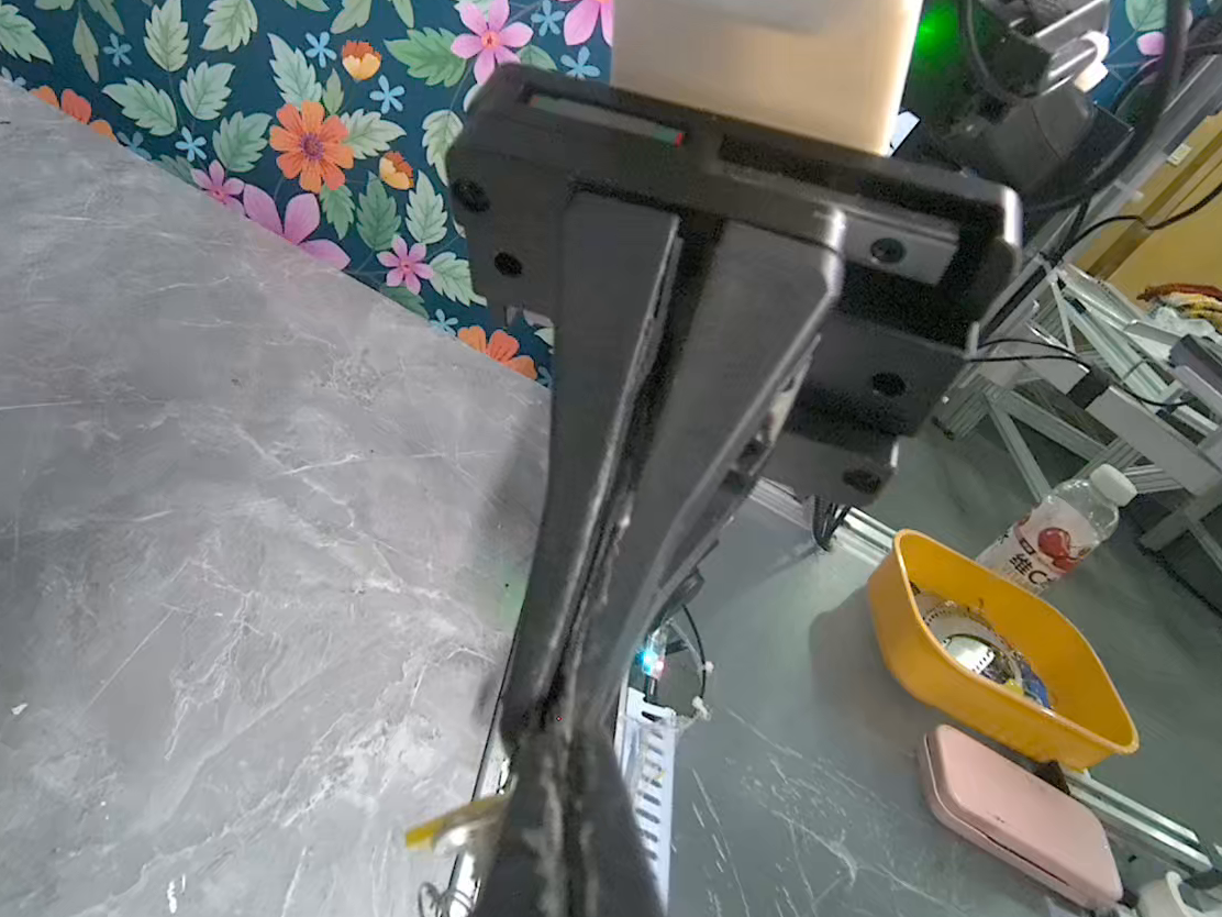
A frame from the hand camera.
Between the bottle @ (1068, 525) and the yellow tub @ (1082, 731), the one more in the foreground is the yellow tub.
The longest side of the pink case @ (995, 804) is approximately 17.5 centimetres.
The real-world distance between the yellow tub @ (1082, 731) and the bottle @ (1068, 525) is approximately 22.3 centimetres.
